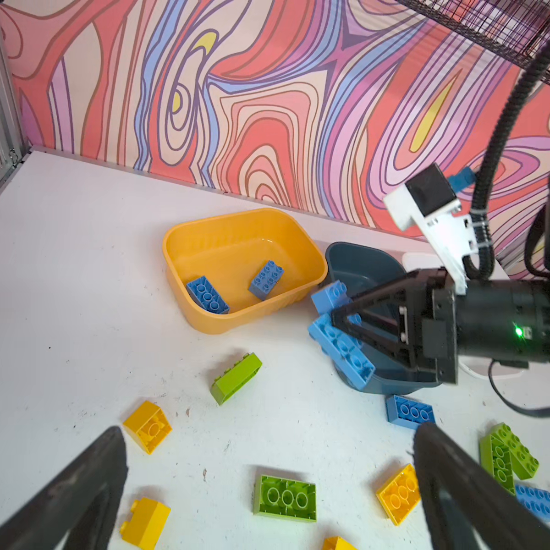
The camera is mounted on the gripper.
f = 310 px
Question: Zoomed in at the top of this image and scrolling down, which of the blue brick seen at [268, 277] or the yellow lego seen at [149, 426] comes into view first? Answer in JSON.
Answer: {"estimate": "the blue brick"}

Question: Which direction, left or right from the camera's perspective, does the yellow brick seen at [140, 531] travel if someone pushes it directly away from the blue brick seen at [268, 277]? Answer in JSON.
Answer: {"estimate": "left"}

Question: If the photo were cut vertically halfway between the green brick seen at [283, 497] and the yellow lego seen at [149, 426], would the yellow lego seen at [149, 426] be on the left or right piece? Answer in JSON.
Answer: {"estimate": "left"}

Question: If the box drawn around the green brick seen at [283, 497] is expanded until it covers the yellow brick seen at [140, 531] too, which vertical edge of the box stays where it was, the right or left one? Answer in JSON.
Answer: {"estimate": "right"}

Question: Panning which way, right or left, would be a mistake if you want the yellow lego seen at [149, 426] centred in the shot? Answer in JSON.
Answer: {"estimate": "right"}

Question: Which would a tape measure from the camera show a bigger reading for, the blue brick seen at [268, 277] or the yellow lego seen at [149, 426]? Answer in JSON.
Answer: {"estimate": "the blue brick"}

